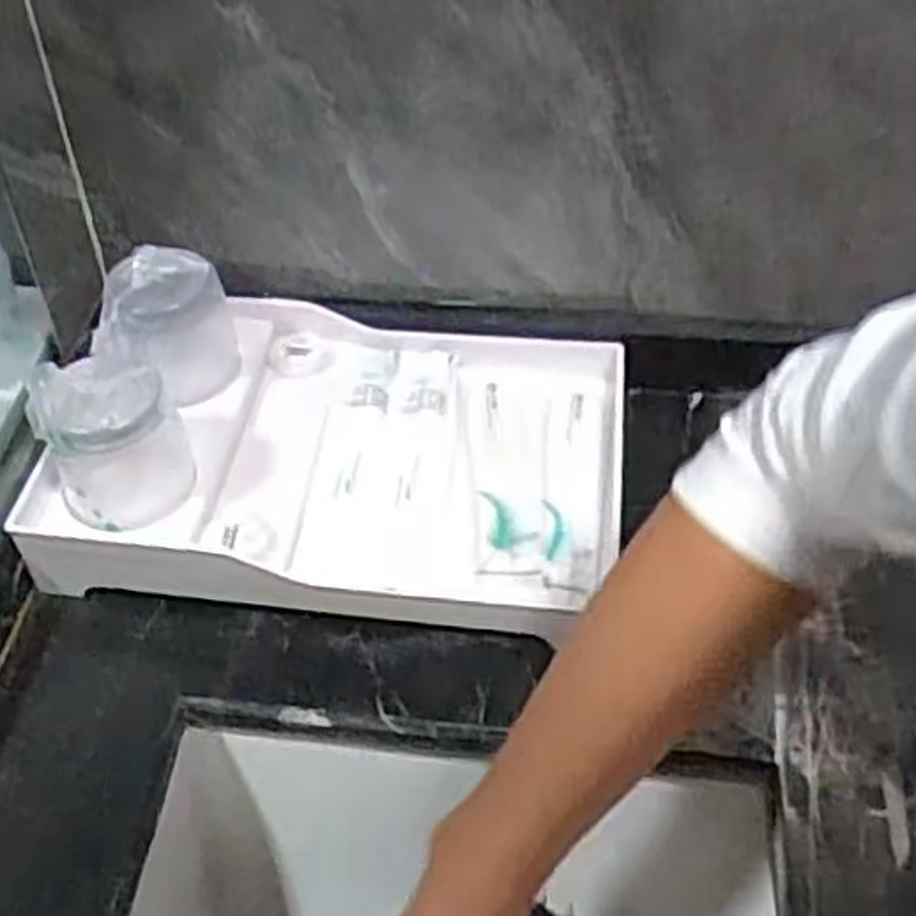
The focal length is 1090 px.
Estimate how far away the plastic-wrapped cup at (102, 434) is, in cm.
62.1
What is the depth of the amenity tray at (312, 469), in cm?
66.3
